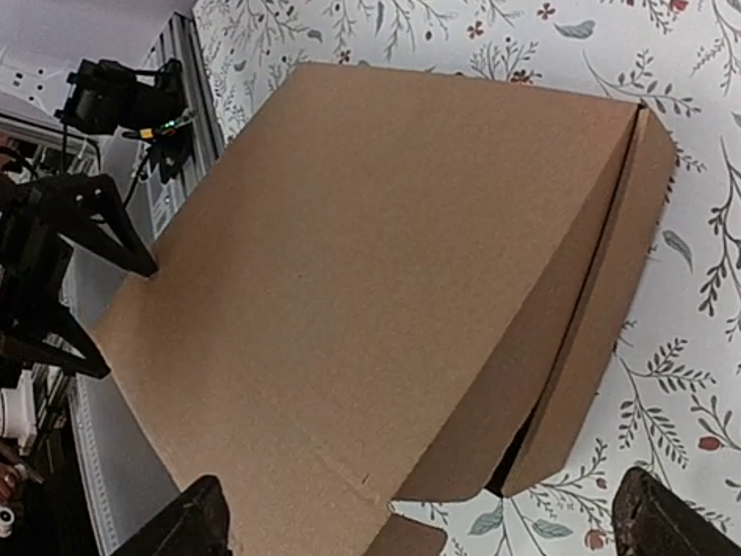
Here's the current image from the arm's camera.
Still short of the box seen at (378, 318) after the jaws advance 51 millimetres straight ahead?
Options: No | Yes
Yes
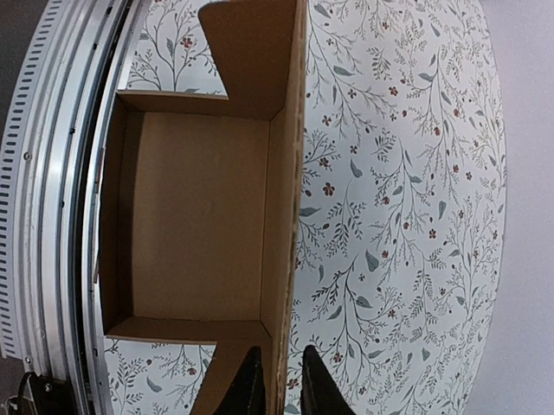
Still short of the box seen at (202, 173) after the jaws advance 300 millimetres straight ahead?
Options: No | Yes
No
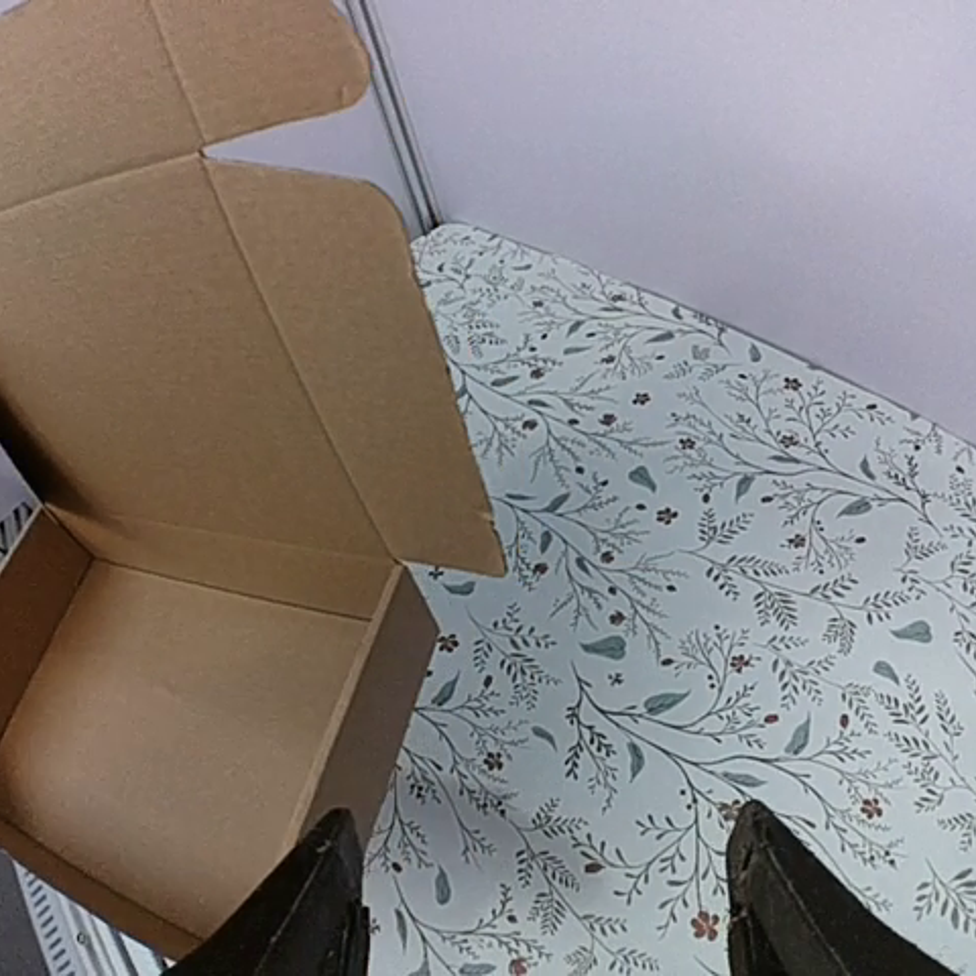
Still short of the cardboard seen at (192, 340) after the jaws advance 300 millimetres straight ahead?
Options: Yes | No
No
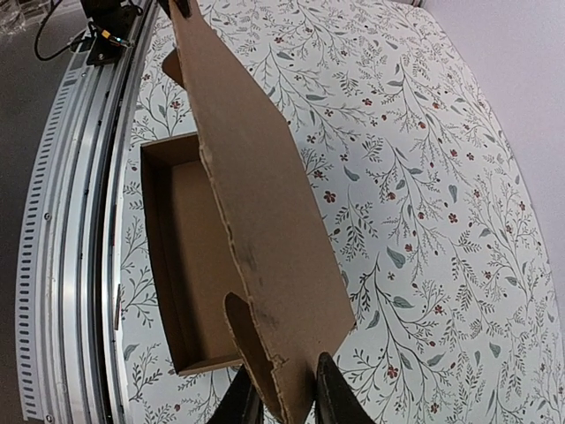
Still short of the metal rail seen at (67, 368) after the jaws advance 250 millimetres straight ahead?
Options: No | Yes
No
